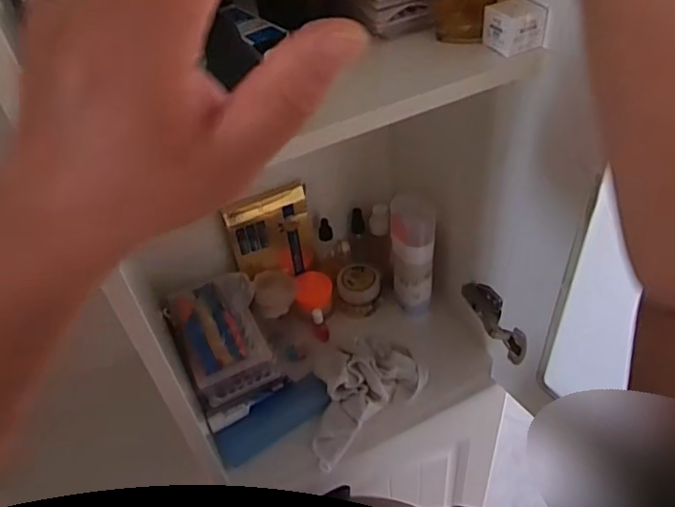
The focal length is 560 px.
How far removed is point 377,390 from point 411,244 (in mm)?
194

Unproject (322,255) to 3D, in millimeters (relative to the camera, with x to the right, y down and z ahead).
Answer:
(-23, 4, 864)

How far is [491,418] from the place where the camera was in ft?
2.67

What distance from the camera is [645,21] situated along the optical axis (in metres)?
0.20

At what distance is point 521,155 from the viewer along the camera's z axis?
1.784 ft

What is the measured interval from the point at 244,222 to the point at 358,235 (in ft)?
0.65

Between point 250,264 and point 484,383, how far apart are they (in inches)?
14.20

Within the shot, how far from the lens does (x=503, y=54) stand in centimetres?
47.2

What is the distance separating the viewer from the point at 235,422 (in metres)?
0.71

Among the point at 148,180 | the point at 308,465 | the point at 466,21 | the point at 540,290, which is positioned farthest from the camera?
the point at 308,465

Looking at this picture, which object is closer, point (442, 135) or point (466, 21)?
point (466, 21)

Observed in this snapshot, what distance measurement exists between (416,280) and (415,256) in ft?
0.12

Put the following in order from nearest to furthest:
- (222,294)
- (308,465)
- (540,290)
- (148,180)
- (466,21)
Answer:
1. (148,180)
2. (466,21)
3. (540,290)
4. (308,465)
5. (222,294)

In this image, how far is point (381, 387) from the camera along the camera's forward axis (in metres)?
0.71

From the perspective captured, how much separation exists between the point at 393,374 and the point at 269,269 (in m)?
0.24

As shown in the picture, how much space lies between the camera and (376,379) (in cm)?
71.8

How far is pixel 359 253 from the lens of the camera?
34.75 inches

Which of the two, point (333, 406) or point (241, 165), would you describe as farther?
point (333, 406)

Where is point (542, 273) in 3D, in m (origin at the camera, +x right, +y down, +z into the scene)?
(0.210, 0.020, 0.579)

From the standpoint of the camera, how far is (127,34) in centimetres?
16.4

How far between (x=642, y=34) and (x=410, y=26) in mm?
336

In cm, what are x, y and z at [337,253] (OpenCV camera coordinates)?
(0.1, -0.1, 86.3)

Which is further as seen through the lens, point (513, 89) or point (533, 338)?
point (533, 338)
